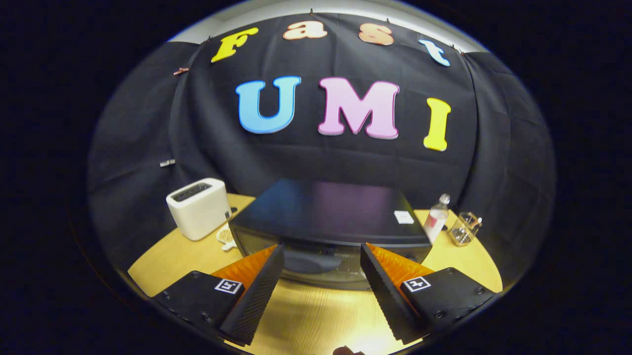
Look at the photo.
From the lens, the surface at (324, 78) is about 55.7 centimeters away.
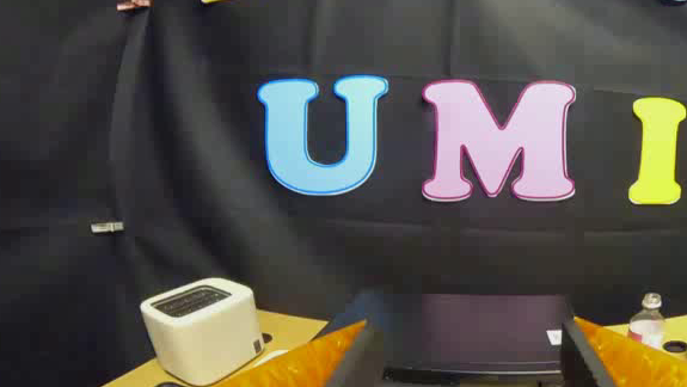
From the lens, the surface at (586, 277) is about 78.0 centimeters away.
